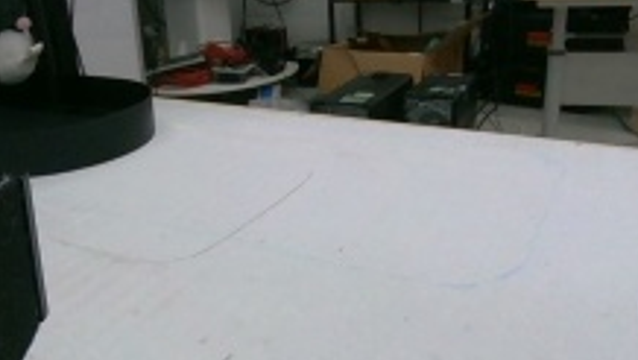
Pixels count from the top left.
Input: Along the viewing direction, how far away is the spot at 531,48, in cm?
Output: About 268.8 centimetres
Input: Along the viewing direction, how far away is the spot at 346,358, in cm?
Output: About 21.4 centimetres
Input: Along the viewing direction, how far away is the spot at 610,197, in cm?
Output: About 33.2 centimetres
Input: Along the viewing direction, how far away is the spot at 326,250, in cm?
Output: About 28.7 centimetres
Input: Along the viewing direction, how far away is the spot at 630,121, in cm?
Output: About 245.1 centimetres
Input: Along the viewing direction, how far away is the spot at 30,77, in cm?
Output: About 54.1 centimetres
